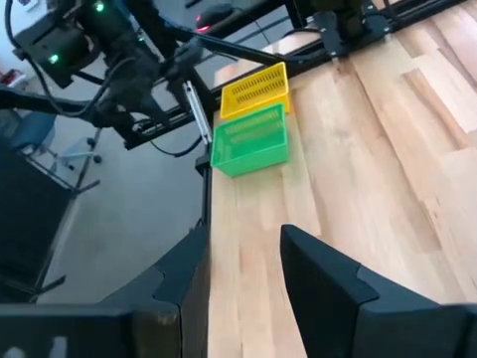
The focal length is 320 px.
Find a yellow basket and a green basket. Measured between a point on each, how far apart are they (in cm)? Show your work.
Yellow basket: pixel (259, 90), depth: about 73.5 cm
Green basket: pixel (251, 138), depth: about 68.4 cm
Difference across the image: about 11.9 cm
Depth difference = 73.5 - 68.4 = 5.1 cm
Straight-line distance = sqrt(difference across the image^2 + depth difference^2) = sqrt(11.9^2 + 5.1^2) = 12.9 cm
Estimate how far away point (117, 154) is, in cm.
278.5
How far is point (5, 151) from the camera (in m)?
2.27
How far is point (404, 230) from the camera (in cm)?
42.8
